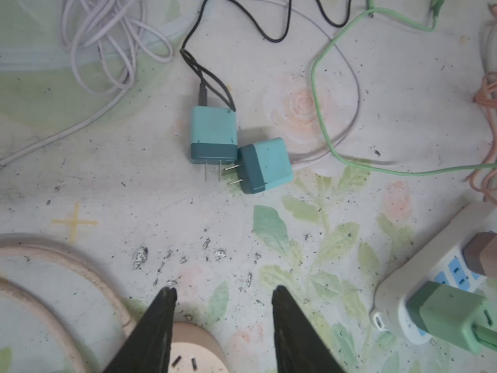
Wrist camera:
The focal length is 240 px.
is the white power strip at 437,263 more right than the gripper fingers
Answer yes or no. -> Yes
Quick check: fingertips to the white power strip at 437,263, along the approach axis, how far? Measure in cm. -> 11.2 centimetres
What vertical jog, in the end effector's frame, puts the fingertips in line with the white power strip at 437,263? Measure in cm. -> 10.5 centimetres down
